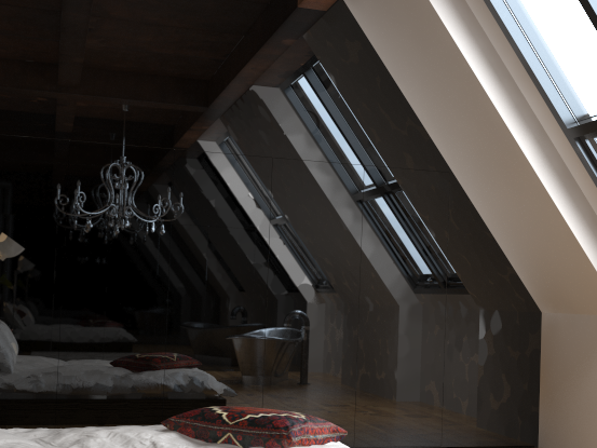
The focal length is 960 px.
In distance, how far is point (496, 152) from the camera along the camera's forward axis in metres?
6.20

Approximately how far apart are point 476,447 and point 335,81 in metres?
2.83

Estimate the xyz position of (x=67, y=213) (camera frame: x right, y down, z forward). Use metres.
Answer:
(-1.46, -0.07, 6.26)

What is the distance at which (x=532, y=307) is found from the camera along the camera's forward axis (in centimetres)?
704

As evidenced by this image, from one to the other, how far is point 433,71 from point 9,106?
8.89 feet

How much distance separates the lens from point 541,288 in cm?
682

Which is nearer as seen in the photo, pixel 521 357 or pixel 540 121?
pixel 540 121

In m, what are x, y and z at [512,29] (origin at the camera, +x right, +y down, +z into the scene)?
(1.27, -1.15, 5.62)

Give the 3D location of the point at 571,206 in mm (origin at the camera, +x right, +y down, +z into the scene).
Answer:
(1730, -111, 5952)

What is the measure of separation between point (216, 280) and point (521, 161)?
85.1 inches

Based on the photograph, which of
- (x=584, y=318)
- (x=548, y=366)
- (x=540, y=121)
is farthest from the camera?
(x=548, y=366)

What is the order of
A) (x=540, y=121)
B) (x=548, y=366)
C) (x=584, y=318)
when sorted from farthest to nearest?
(x=548, y=366) > (x=584, y=318) > (x=540, y=121)

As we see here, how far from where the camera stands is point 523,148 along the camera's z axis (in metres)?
5.89

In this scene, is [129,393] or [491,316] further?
[491,316]

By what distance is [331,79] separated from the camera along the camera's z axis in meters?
6.76

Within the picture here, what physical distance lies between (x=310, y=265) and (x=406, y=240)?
73cm

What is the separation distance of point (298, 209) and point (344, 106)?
81cm

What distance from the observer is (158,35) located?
6.48 metres

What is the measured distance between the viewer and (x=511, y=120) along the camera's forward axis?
5.88 meters

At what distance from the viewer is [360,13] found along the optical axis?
265 inches

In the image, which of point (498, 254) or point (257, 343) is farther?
point (498, 254)

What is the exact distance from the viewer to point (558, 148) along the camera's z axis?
5.92 meters

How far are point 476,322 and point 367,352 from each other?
868mm
